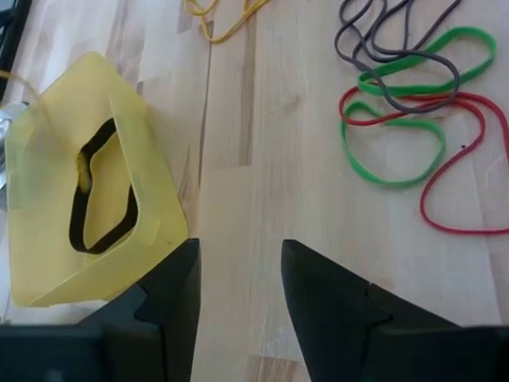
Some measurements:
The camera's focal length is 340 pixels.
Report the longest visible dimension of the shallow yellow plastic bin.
0.203 m
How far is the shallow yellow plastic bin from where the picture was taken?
0.325 m
